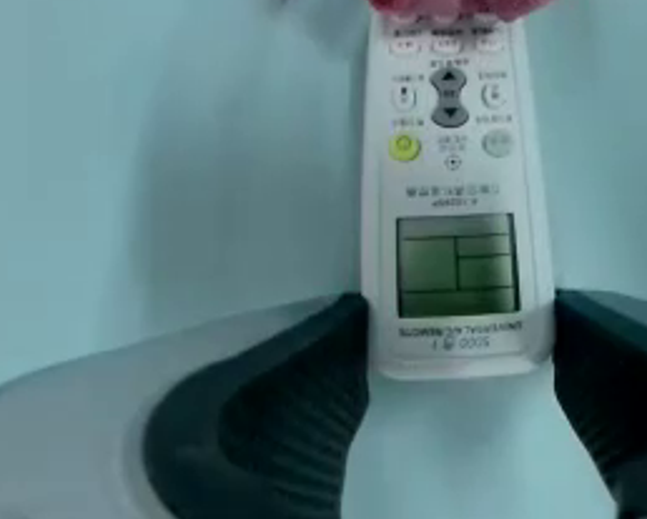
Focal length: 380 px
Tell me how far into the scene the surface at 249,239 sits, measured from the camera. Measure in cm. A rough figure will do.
12 cm
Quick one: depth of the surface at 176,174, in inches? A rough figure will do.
5 in
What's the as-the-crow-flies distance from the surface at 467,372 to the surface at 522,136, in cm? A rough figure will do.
7 cm
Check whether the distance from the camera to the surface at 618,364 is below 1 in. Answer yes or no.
no
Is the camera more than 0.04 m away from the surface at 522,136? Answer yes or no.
yes
